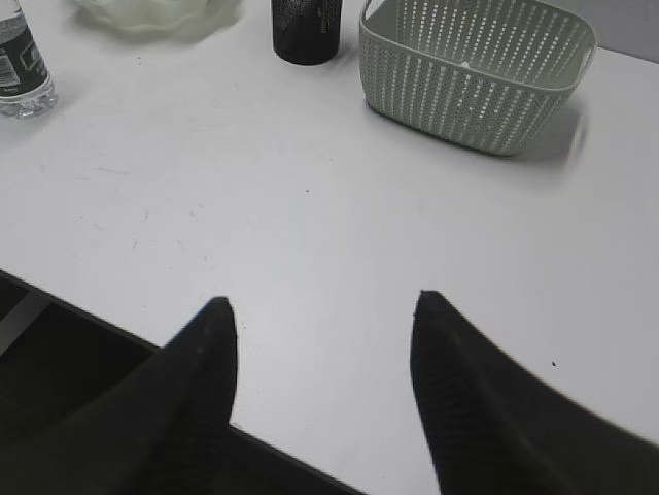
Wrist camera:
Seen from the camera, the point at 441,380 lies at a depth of 0.099 m.
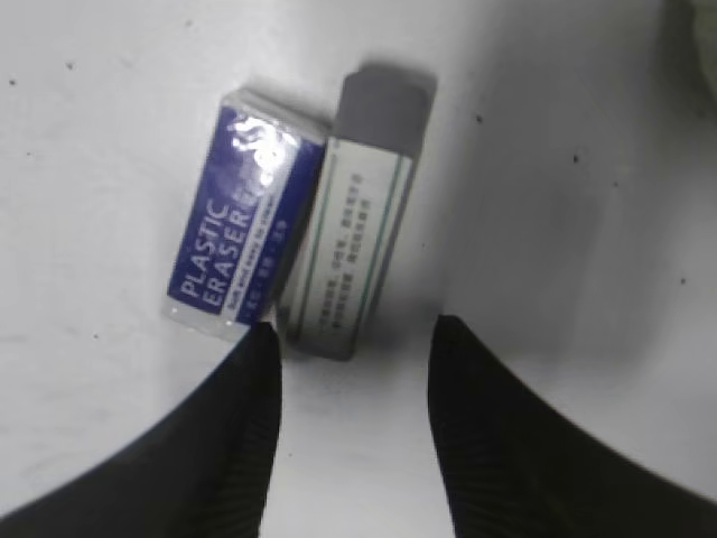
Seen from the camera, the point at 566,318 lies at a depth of 0.110 m.
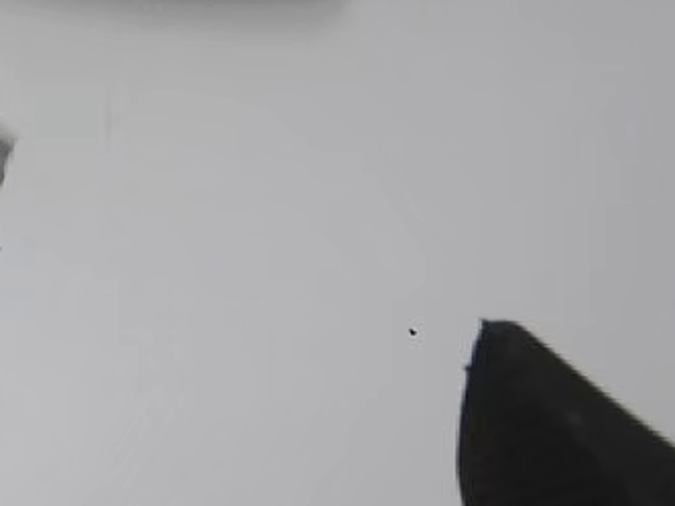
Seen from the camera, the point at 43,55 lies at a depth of 0.449 m.
